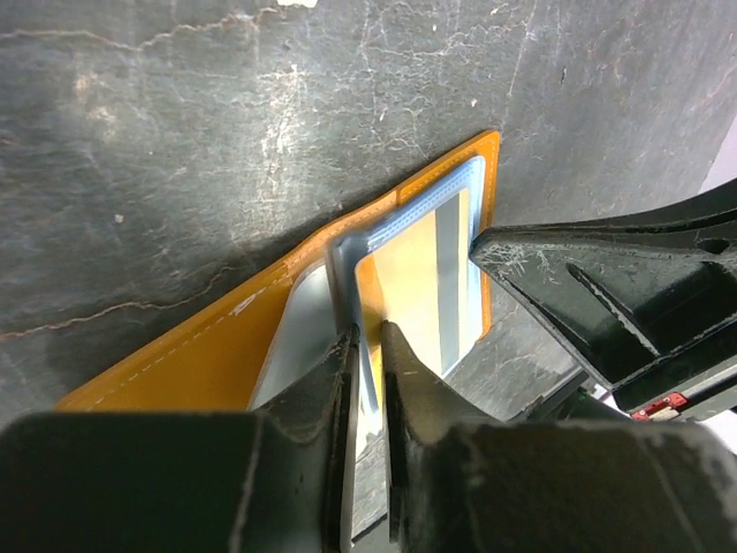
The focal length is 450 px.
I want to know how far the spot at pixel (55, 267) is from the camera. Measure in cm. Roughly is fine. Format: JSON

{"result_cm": 8}

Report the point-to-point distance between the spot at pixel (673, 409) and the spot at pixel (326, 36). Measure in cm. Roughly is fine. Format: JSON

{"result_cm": 18}

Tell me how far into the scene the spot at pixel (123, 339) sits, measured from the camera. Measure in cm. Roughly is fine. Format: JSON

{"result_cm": 10}

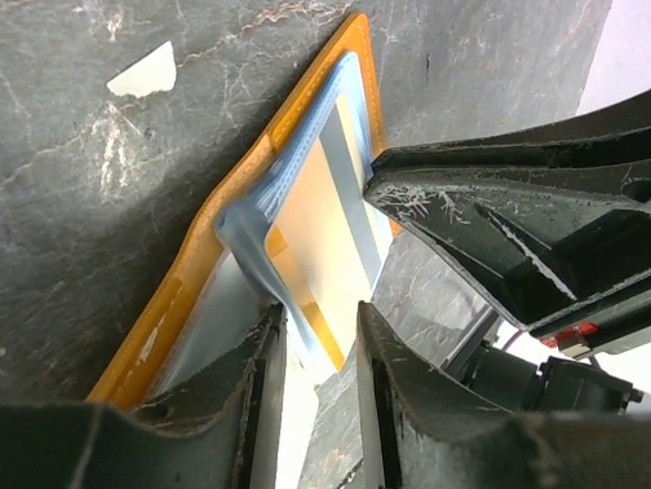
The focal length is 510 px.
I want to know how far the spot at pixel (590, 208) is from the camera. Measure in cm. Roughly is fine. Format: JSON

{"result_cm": 16}

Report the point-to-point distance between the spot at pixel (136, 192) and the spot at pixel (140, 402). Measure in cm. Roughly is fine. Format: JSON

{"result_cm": 5}

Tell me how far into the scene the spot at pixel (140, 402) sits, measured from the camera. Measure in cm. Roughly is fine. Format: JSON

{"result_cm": 12}

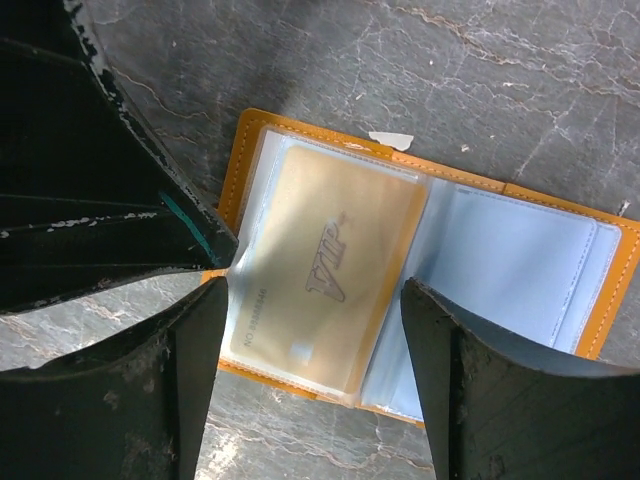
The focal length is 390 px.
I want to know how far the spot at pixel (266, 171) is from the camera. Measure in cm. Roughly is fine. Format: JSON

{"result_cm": 15}

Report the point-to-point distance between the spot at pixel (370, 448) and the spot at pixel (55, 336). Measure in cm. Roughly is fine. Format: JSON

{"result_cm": 15}

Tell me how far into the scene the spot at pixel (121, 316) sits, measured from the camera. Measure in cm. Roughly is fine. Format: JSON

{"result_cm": 17}

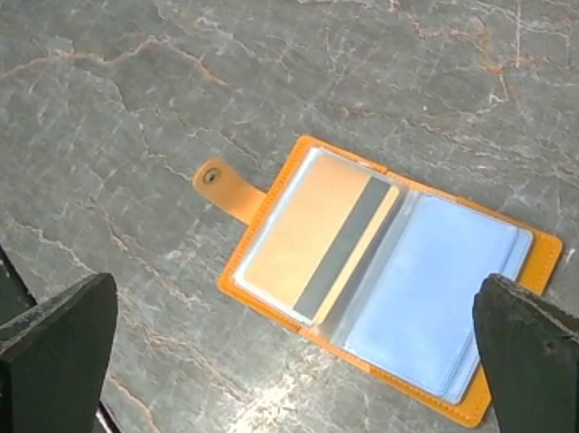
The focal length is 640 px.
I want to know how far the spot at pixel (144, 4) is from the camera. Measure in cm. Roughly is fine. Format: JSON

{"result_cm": 47}

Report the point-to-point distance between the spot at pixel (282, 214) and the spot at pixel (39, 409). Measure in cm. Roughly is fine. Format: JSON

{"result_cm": 26}

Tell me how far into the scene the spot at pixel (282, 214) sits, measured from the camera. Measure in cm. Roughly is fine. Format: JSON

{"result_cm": 36}

